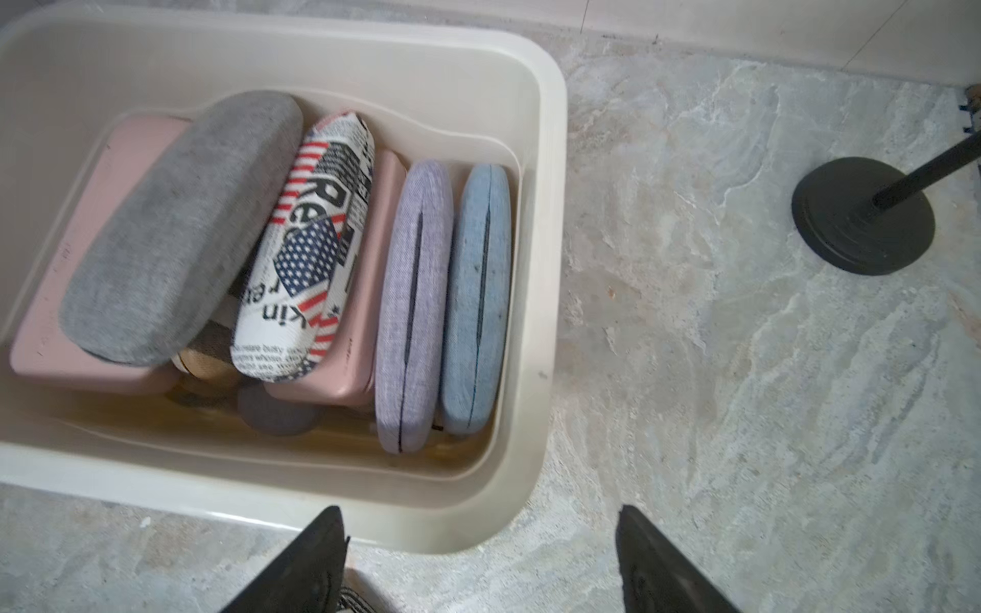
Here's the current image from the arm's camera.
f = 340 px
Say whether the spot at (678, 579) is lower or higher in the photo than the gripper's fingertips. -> lower
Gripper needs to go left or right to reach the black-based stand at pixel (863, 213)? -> right
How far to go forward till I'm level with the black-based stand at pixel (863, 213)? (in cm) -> 26.6
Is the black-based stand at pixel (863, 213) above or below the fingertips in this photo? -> above
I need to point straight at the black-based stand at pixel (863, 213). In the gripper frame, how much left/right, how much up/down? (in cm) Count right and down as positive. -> 35.4, -3.3
